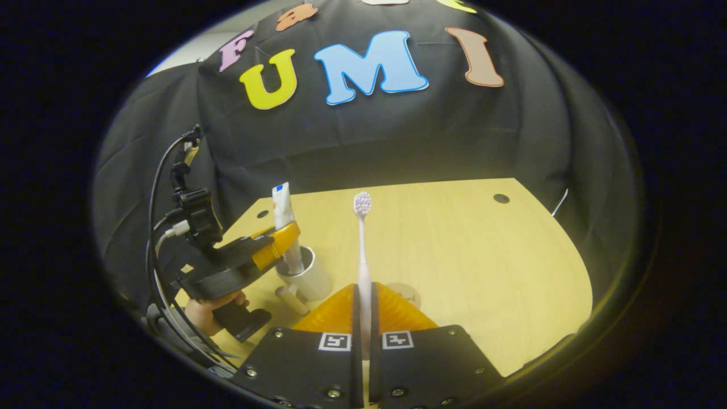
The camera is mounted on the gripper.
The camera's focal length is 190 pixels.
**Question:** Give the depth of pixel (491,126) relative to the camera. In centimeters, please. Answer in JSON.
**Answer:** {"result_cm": 43.3}

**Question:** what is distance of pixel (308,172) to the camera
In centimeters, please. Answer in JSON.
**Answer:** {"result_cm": 78.1}

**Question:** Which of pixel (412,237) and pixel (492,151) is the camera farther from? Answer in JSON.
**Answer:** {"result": "pixel (492,151)"}

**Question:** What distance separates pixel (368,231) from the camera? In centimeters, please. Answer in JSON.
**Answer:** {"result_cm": 46.1}

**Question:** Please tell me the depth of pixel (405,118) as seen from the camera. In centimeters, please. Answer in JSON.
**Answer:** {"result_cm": 51.3}

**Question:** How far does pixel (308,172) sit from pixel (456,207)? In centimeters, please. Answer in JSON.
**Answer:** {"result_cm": 62.5}

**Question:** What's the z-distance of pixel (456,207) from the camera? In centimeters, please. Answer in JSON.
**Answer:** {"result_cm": 47.3}

